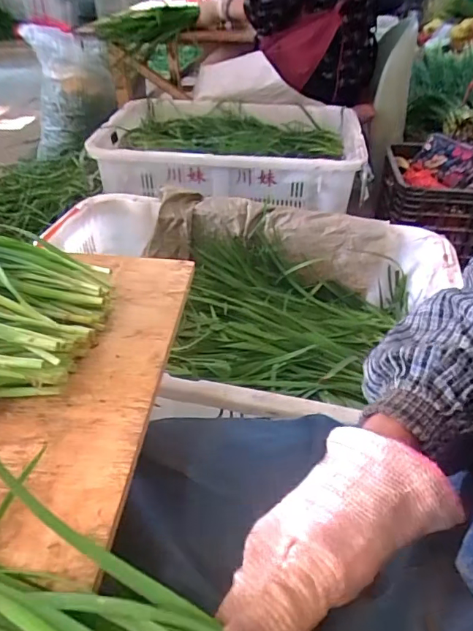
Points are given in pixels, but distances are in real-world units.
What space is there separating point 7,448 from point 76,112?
5.951 ft

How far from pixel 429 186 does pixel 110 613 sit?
1.256 metres

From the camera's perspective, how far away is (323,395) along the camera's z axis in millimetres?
705

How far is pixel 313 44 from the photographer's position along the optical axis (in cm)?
155.0

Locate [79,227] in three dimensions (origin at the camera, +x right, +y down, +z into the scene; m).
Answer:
(-0.314, -0.175, 0.970)

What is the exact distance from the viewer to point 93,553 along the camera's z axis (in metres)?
0.248

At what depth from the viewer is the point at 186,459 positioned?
15.64 inches

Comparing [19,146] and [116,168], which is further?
[19,146]

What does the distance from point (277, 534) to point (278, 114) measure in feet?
4.860

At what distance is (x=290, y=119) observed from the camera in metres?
1.501

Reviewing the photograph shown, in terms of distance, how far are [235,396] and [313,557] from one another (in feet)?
1.124

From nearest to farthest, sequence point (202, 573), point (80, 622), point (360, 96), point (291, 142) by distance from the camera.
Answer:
1. point (80, 622)
2. point (202, 573)
3. point (291, 142)
4. point (360, 96)

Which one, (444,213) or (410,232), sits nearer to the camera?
(410,232)

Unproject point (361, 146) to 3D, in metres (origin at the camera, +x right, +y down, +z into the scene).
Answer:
(0.300, -0.405, 1.165)

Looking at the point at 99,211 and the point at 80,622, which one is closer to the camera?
the point at 80,622

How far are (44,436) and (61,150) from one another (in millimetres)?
1878

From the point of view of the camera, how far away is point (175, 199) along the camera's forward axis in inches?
36.41

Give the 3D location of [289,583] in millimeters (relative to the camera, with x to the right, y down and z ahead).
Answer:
(22, 113, 205)

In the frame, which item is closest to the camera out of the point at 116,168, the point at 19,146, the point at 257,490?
the point at 257,490

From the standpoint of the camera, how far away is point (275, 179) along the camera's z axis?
116.2cm

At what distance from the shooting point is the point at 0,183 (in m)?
1.806

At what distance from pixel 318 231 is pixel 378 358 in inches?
24.42

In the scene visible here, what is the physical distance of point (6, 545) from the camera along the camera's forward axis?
26.3 cm
